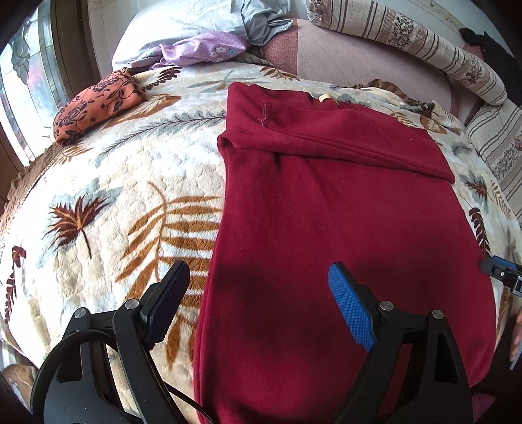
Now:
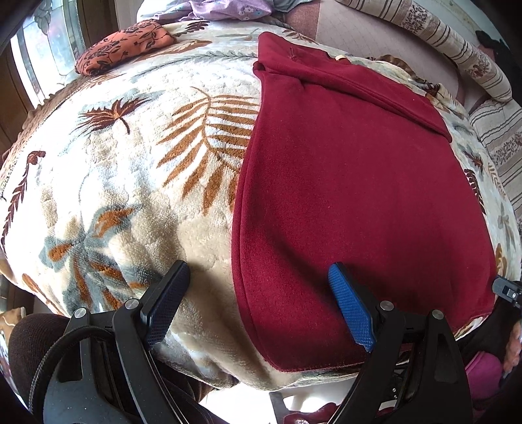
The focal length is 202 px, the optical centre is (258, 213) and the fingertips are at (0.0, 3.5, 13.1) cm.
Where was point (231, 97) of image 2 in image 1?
[190, 200]
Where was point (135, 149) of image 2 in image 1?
[98, 283]
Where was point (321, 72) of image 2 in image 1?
[298, 140]
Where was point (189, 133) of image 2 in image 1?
[143, 269]
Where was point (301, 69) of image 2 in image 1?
[273, 141]
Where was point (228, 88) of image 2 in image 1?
[188, 181]
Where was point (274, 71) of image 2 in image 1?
[242, 146]
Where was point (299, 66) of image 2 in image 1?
[271, 135]
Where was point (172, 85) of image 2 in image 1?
[131, 178]
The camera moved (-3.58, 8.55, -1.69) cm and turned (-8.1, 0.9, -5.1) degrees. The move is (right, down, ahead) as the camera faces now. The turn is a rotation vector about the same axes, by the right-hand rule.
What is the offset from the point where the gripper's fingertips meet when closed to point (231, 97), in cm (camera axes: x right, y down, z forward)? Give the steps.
Match in image 1: (190, 200)
Lens distortion: too large to triangulate
Depth by eye ≈ 19.7 cm
Right of the camera ≈ -2.9 cm
Down from the camera ≈ -13.0 cm
Offset = (right, down, depth) - fingertips = (-2.9, -13.0, 19.7) - (0.0, 3.5, 13.1) = (-2.9, -16.5, 6.6) cm
Between the fingers? no
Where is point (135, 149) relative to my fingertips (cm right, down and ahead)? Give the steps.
Match in image 1: (98, 283)
Lens distortion: too large to triangulate
Depth by eye ≈ 14.4 cm
Right of the camera ≈ -10.5 cm
Down from the camera ≈ -5.6 cm
Offset = (right, down, depth) - fingertips = (-10.5, -5.6, 14.4) - (0.0, 3.5, 13.1) = (-10.5, -9.1, 1.3) cm
Between the fingers? no
